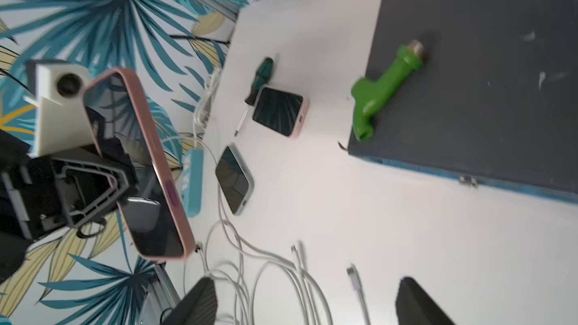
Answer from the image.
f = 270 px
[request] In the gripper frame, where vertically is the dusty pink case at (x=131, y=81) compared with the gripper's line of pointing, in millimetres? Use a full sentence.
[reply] Measured in the wrist cam image, the dusty pink case at (x=131, y=81)'s vertical distance from the end effector's aim line is 27 mm up.
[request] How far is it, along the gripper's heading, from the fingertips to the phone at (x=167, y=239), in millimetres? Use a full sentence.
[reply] Depth-wise, along the approach, the phone at (x=167, y=239) lies in front of the fingers by 105 mm.
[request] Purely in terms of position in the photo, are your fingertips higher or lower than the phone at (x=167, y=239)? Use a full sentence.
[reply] In the photo, the fingertips appear lower than the phone at (x=167, y=239).
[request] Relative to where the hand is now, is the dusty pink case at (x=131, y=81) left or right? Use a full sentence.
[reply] Relative to my fingers, the dusty pink case at (x=131, y=81) is on my left.
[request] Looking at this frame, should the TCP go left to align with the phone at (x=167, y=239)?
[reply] Yes
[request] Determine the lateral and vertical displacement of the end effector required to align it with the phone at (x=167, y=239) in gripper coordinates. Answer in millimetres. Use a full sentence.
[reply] It's 117 mm left and 87 mm down in the gripper's frame.
